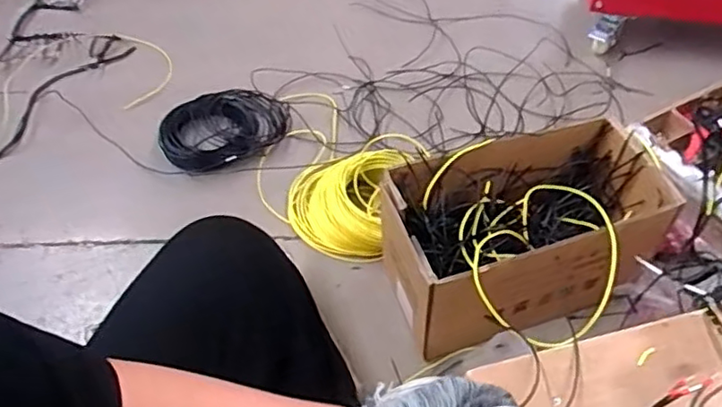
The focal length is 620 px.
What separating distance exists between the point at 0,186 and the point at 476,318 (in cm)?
97.4

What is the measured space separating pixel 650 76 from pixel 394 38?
620 mm

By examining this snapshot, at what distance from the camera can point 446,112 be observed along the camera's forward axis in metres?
1.353

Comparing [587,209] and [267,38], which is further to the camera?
[267,38]

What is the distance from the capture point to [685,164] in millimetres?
1099

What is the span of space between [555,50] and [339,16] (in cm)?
55.4

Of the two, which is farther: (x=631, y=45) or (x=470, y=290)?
(x=631, y=45)

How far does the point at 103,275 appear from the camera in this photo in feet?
3.608

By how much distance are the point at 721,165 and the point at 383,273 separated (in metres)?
0.624

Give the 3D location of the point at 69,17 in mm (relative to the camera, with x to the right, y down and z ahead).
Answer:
(-732, -467, 1545)

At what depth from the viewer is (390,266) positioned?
1.010 metres

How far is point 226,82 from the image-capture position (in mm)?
1524

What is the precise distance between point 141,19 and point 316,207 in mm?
765

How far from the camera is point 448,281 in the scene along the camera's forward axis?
0.814 metres

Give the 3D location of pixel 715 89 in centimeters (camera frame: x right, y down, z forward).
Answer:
(70.9, -22.8, 123.2)

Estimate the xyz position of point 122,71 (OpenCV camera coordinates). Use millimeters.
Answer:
(-553, -306, 1427)

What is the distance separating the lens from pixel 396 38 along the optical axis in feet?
5.138

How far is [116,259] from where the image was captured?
1123 millimetres

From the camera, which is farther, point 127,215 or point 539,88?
point 539,88

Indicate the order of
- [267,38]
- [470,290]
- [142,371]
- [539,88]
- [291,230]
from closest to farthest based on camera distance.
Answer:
[142,371]
[470,290]
[291,230]
[539,88]
[267,38]

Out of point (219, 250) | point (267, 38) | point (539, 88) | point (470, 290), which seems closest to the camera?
point (219, 250)

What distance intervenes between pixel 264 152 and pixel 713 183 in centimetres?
83.1

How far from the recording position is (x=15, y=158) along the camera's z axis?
4.166 ft
